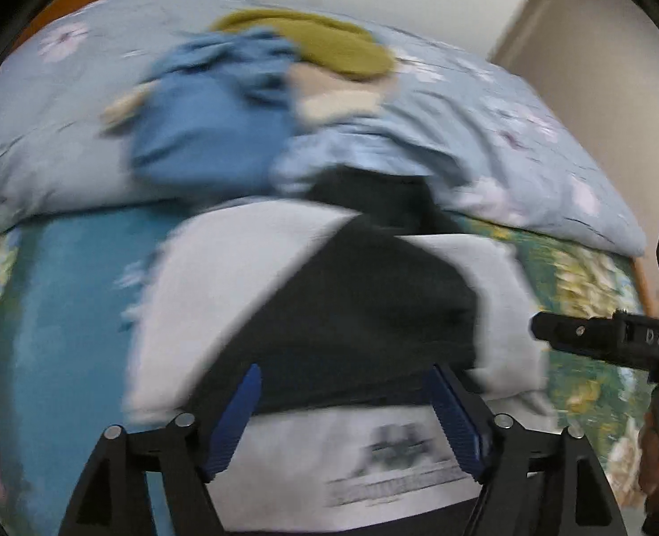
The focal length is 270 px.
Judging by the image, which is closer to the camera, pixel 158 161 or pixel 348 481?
pixel 348 481

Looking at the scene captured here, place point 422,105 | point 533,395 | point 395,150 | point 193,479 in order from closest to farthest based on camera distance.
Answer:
point 193,479, point 533,395, point 395,150, point 422,105

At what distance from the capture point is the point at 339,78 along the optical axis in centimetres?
28.1

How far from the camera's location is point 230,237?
19.5 centimetres

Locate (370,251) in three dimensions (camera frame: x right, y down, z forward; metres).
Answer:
(0.030, -0.012, 0.201)

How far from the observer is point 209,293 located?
18.0cm

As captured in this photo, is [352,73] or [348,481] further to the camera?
[352,73]

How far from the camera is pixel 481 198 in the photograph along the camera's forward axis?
12.44 inches

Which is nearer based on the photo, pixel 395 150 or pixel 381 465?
pixel 381 465

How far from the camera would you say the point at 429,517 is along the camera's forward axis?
14.8 cm

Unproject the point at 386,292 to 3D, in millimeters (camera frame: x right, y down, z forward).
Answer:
(42, 18, 197)

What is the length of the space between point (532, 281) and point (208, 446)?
1.317 feet

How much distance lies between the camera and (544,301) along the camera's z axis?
294mm

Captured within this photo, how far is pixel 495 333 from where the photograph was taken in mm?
220

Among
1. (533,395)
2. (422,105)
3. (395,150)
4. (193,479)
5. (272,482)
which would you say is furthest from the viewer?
(422,105)

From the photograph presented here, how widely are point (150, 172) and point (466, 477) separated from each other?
16.25 inches

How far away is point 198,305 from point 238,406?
0.367 feet

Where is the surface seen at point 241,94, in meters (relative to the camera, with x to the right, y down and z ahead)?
(-0.088, -0.174, 0.223)

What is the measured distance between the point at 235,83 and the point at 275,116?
0.231ft

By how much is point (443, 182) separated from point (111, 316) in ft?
1.28

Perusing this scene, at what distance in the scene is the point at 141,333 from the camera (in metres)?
0.17

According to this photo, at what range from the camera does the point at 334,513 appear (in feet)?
0.48

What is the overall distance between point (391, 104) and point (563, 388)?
0.45 metres
